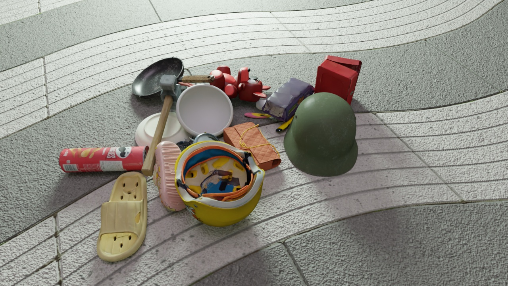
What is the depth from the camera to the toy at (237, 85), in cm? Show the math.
Edge pixels: (214, 78), (270, 87)
Real span across the view ≈ 19.2 cm
Span in the image = √((270 - 214)² + (87 - 78)²) = 57 px
Focal length ≈ 360 px
Depth = focal length · real span / span in the image = 360 · 19.2 / 57 = 121.3 cm
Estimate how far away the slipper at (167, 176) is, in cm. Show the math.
Edge pixels: (164, 140), (170, 210)
Real span across the view ≈ 18.7 cm
Span in the image = √((170 - 164)² + (210 - 140)²) = 70 px
Depth = focal length · real span / span in the image = 360 · 18.7 / 70 = 96.2 cm
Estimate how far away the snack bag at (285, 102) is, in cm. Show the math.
Edge pixels: (303, 81), (271, 116)
Real span across the view ≈ 15.6 cm
Span in the image = √((303 - 271)² + (116 - 81)²) = 47 px
Depth = focal length · real span / span in the image = 360 · 15.6 / 47 = 119.5 cm
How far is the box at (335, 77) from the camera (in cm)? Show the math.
Edge pixels: (360, 60), (348, 103)
Real span across the view ≈ 14.8 cm
Span in the image = √((360 - 348)² + (103 - 60)²) = 45 px
Depth = focal length · real span / span in the image = 360 · 14.8 / 45 = 118.4 cm
